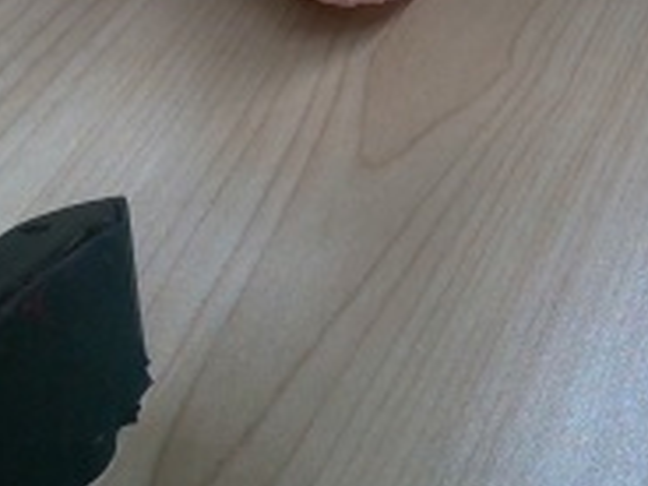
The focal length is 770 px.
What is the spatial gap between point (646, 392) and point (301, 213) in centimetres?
5.7

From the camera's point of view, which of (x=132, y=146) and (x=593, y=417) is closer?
(x=593, y=417)

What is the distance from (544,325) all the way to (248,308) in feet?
0.14

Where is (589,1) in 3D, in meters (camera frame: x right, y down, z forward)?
(0.051, -0.047, 0.140)

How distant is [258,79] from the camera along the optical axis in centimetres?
13.3

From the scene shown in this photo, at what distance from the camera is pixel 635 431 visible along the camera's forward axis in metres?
0.10

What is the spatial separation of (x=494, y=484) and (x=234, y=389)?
37 mm

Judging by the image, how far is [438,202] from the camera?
0.393 feet

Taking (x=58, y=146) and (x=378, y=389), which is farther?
(x=58, y=146)

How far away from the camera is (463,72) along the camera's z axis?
5.21 inches

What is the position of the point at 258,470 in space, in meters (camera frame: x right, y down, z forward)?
(-0.008, 0.029, 0.102)

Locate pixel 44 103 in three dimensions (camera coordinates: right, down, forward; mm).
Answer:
(-45, -23, 131)

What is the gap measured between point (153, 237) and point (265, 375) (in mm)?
28

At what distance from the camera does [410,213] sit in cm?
11.9

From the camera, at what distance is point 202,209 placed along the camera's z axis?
0.12 m

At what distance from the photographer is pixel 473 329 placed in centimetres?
11.0

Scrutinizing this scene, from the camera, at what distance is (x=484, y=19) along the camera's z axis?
138mm

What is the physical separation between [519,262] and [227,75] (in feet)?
0.19

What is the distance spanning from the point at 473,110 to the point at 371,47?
22 millimetres

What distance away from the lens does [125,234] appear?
84mm

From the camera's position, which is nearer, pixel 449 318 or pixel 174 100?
pixel 449 318
